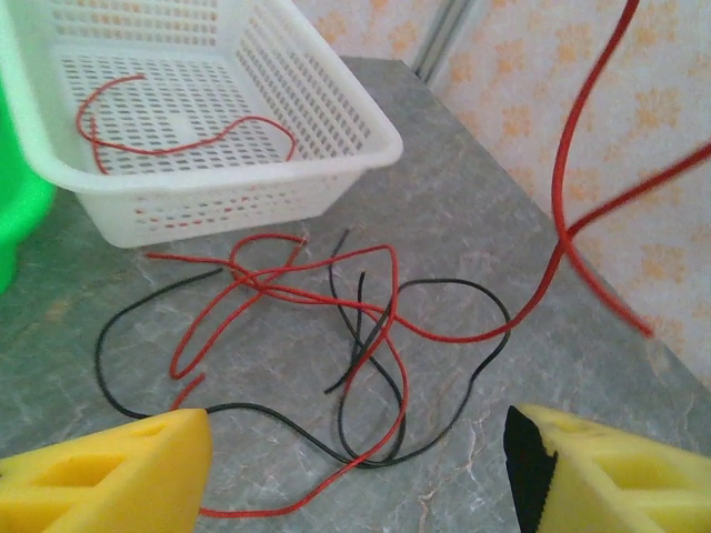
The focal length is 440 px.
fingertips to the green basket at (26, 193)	7 inches to the left, 0 inches up, 6 inches forward
